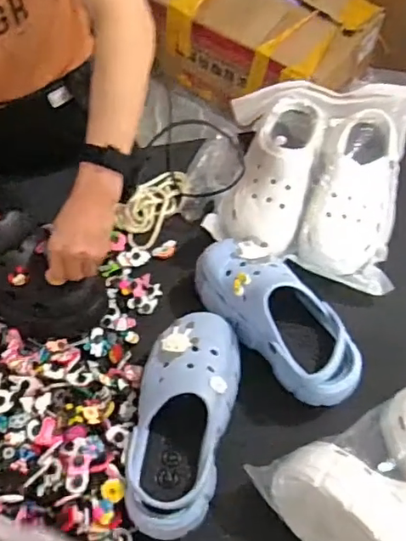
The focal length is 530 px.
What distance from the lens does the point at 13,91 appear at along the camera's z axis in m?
0.726

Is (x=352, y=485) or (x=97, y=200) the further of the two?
(x=97, y=200)

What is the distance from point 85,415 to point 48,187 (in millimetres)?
456

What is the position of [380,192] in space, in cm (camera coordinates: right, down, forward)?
(25.7, -11.2, 77.1)

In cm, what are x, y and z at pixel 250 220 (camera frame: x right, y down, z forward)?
(6.8, -7.0, 76.3)

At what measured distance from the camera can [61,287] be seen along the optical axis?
2.250 ft

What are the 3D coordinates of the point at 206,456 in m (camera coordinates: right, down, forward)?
(0.004, 0.205, 0.577)

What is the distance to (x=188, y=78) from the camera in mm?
2015

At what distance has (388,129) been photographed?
77.1cm

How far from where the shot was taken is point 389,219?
2.542 ft

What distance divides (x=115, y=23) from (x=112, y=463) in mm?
487

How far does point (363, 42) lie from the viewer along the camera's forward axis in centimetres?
184.6

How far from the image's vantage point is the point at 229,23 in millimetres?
1824

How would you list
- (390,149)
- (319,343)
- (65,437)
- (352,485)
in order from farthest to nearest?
(390,149) → (319,343) → (65,437) → (352,485)

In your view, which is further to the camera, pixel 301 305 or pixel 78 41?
pixel 78 41

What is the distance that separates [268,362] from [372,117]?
380mm

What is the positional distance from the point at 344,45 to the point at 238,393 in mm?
1493

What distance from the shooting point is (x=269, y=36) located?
5.836 feet

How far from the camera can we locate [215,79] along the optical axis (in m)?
1.935

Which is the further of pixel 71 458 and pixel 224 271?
pixel 224 271

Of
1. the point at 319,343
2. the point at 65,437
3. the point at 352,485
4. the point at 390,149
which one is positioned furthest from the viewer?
the point at 390,149

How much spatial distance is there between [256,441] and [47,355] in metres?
0.285

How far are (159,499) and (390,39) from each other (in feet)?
7.608
